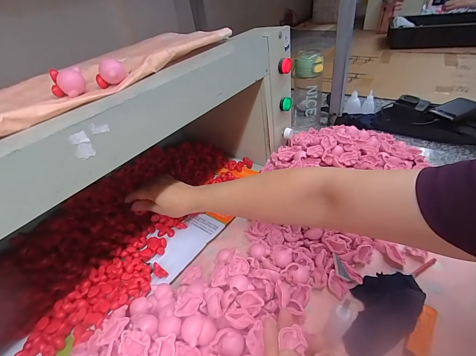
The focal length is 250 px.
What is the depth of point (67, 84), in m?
0.285
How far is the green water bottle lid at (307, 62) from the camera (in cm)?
60.7
